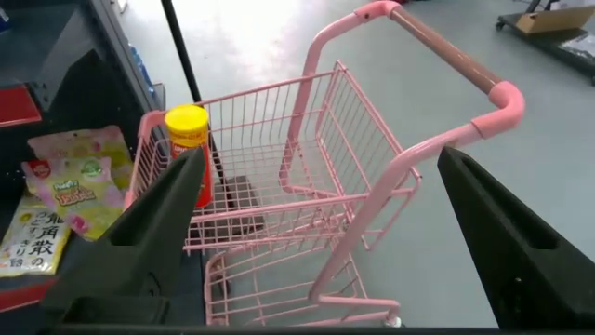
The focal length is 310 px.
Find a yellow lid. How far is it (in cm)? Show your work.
Position in the image: (187, 117)
Edge pixels: (165, 118), (208, 118)
Size in pixels = 208 - 165 = 43 px
True size ≈ 6.9 cm
Depth = focal length × true size / size in pixels = 310 × 6.9 / 43 = 49.7 cm
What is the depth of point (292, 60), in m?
2.287
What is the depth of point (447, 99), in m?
1.969
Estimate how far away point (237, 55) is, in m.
2.327
